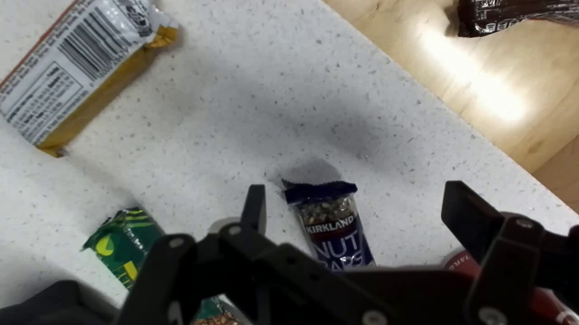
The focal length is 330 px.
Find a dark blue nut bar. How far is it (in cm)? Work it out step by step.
Location: (336, 234)
Opposite edges: (302, 228), (358, 214)
Apparent size = √((358 − 302)² + (228 − 214)²) = 58 px
Physical size ≈ 3.6 cm
Distance from the camera = focal length × physical size ÷ apparent size = 330 × 3.6 ÷ 58 = 20.5 cm
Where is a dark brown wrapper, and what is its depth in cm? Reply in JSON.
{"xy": [502, 16], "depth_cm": 27.9}
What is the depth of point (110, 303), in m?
0.26
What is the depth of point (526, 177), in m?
0.20
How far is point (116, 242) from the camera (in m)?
0.21
